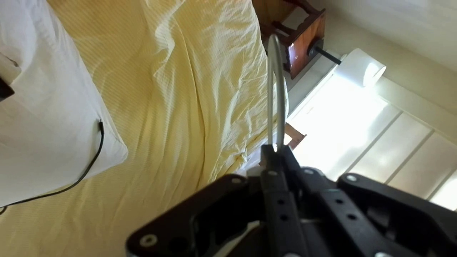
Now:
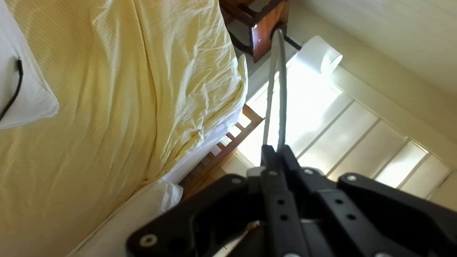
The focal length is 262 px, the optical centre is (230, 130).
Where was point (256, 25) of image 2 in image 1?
[293, 43]
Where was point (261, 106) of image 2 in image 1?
[303, 124]
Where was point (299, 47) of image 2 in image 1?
[338, 61]
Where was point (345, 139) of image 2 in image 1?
[395, 153]
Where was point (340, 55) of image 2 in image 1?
[383, 67]
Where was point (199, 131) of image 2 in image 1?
[242, 154]
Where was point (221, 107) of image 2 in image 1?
[264, 129]
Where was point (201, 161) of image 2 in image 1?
hidden
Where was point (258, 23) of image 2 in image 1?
[295, 41]
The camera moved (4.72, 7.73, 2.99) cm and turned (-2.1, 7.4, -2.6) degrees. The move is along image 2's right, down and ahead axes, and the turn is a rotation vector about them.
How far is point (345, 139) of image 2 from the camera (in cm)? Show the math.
Same point in image 1: (395, 153)
Lens distortion: small
With the camera's turn undone = (395, 153) rotated by (2.1, -7.4, 2.6) degrees = (350, 148)
Disparity in y = 148 - 139 = 9 px, too small to triangulate
Estimated depth ≈ 202.7 cm
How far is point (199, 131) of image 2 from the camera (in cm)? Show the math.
Same point in image 1: (242, 154)
Lens distortion: small
With the camera's turn undone = (242, 154) rotated by (2.1, -7.4, 2.6) degrees = (207, 144)
Disparity in y = 144 - 131 = 13 px
Pixels from centre = 144 - 130 = 14 px
Depth = (focal length · move down - pixels from centre · move ahead) / disparity = (262 · 7.73 - 14 · 2.99) / 13 = (2025.26 - 41.86) / 13 = 1983.4 / 13 = 152.6 cm
